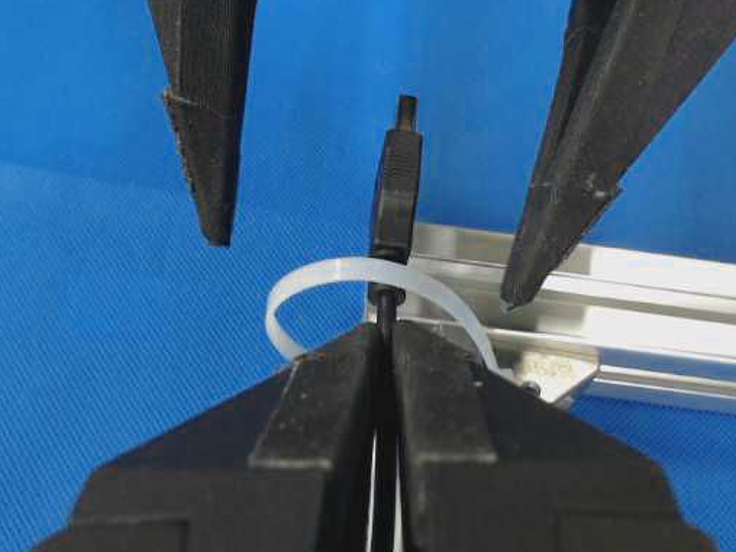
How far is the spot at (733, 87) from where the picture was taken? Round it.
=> 29 cm
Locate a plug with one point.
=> (396, 190)
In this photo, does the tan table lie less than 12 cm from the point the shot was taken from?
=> no tan table in view
